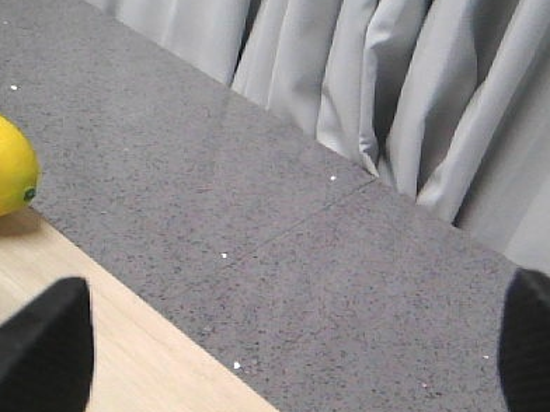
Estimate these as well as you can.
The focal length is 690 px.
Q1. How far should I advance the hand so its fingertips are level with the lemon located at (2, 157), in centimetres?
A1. Around 27.9 cm to go.

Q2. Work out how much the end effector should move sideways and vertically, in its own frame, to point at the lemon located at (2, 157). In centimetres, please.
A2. It's 17.6 cm left and 8.4 cm down.

